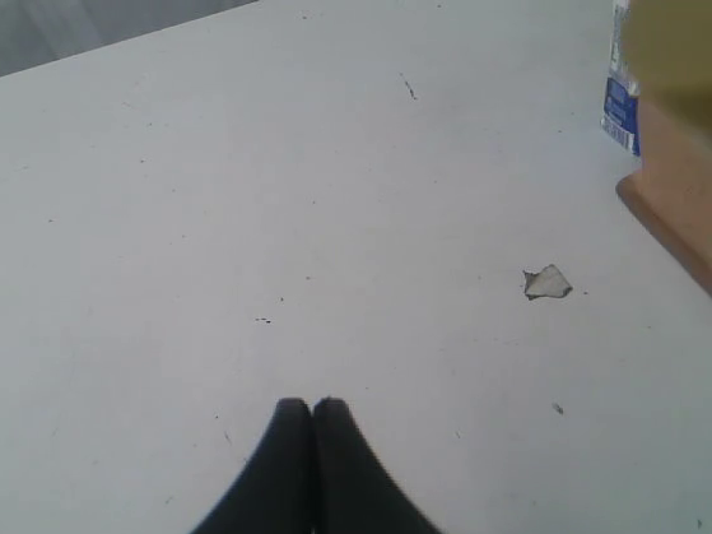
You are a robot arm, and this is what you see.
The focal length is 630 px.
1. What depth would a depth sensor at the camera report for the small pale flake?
11.5 inches.
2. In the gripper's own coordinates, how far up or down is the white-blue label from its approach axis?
1.5 inches up.
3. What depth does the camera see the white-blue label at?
13.2 inches.
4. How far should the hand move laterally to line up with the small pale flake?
4.4 inches to the right.
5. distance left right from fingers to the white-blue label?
6.6 inches to the right.
